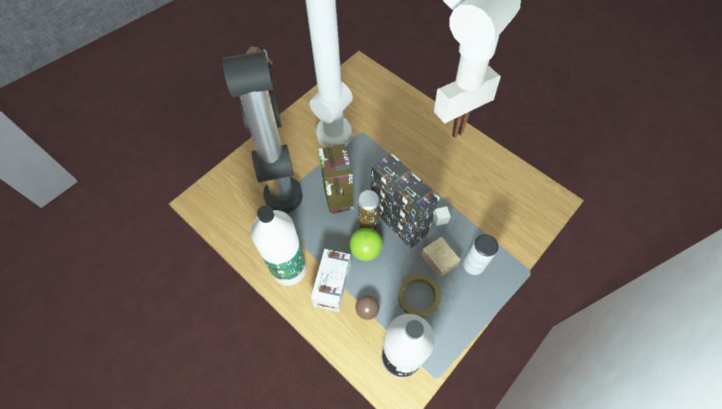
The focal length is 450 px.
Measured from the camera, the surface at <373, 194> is 106 centimetres away.
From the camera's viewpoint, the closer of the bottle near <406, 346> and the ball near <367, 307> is the bottle.
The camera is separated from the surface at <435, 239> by 115 centimetres.
